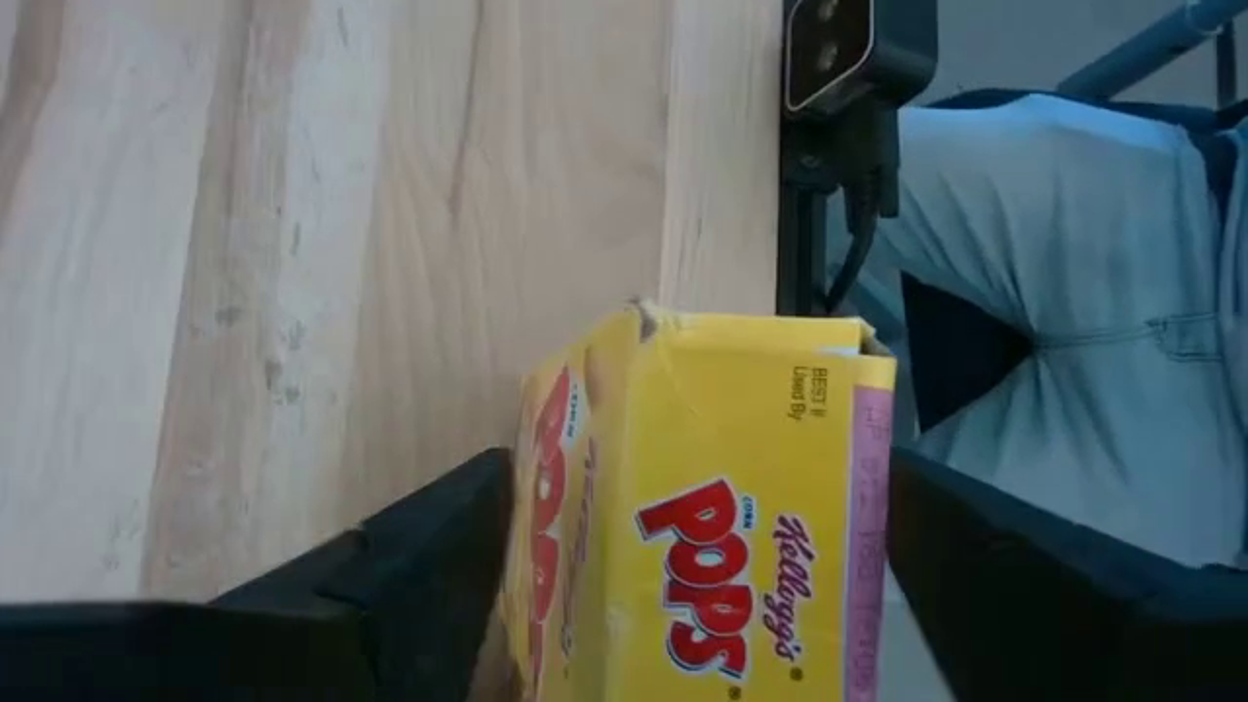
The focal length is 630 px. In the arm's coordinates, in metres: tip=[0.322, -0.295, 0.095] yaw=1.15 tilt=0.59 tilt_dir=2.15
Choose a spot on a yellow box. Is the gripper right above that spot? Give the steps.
Yellow box: at (695, 578)
Going straight down, the gripper lands at: (687, 467)
Error right in the picture ≈ -0.012 m
Error up in the picture ≈ -0.013 m
Picture right, in the arm's axes = (cos(yaw), sin(yaw)) = (cos(1.15), sin(1.15)) = (0.408, 0.913)
Picture up, in the arm's axes = (-sin(yaw), cos(yaw)) = (-0.913, 0.408)
Move = error right × picture right + error up × picture up = -0.012 × (0.408, 0.913) + (-0.013) × (-0.913, 0.408) = (0.007, -0.016) m
Target = tip + move = (0.322, -0.295) + (0.007, -0.016) = (0.329, -0.311) m
Length of the move = √(0.007² + (-0.016)²) = 0.017 m
Lined up (within 0.02 m)? 0.017 < 0.02, so yes
